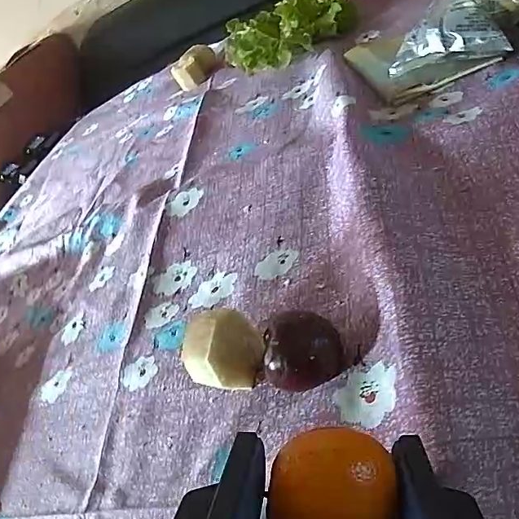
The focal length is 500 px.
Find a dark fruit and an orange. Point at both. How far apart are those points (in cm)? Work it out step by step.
Dark fruit: at (305, 349), depth ~ 16.4 cm
Orange: at (332, 497), depth ~ 10.0 cm
Difference in the image plane ~ 2.8 cm
Depth difference = 16.4 - 10.0 = 6.4 cm
Total distance = sqrt(difference in the image plane**2 + depth difference**2) = sqrt(2.8**2 + 6.4**2) = 7.0 cm
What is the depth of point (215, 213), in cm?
27.5
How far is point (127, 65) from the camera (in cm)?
139.9
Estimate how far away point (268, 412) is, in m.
0.175
